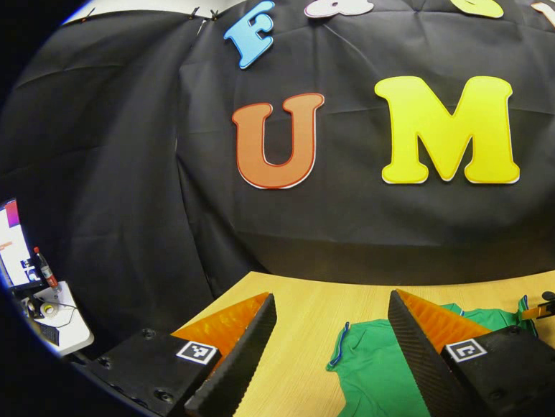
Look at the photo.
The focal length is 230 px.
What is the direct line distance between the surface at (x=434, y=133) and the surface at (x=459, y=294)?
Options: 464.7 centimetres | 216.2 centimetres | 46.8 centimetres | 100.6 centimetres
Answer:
46.8 centimetres
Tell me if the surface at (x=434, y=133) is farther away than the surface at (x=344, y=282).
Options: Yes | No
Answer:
No
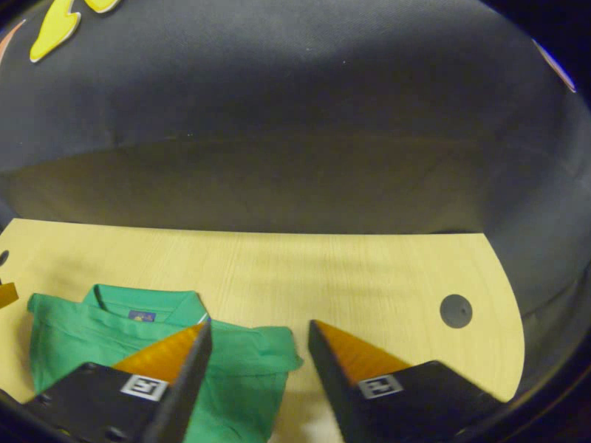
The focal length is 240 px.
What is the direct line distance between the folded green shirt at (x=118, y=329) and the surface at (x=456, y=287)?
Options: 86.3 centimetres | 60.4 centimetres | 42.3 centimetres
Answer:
42.3 centimetres
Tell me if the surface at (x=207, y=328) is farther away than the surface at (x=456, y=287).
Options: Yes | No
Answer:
No
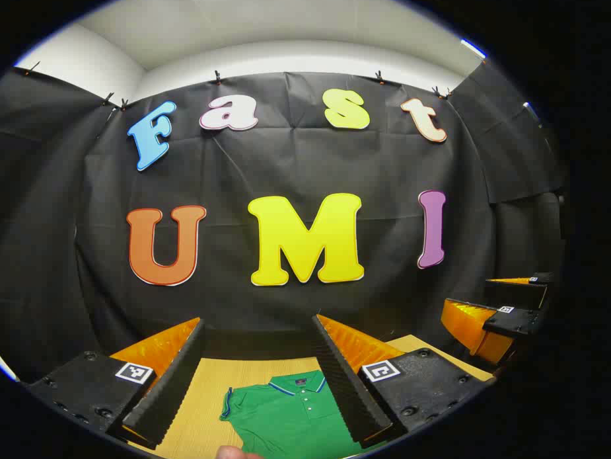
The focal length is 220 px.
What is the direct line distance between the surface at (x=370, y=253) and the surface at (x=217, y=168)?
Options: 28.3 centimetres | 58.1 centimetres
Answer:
58.1 centimetres
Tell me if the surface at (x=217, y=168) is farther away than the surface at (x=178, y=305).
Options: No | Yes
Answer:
Yes
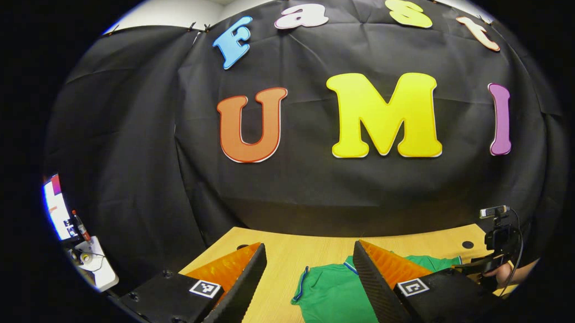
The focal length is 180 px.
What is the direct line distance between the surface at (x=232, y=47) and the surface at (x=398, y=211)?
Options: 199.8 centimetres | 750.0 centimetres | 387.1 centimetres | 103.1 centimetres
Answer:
103.1 centimetres
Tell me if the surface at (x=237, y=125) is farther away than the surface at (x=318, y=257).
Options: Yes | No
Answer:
Yes
